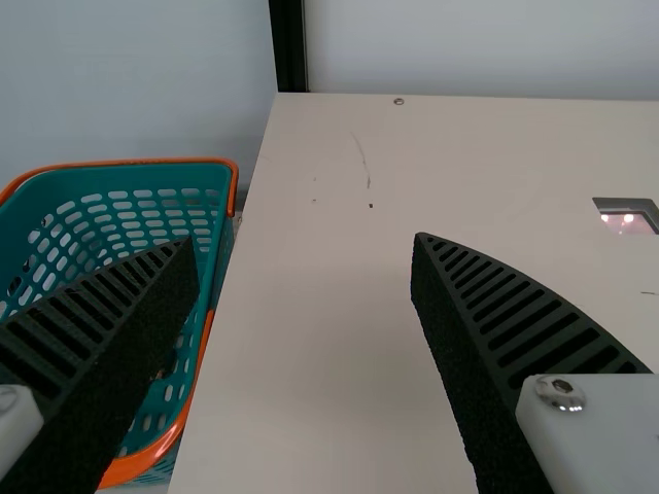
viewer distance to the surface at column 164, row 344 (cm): 11.2
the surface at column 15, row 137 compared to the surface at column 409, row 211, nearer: surface at column 409, row 211
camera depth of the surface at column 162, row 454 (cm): 26.6
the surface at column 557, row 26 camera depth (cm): 51.0
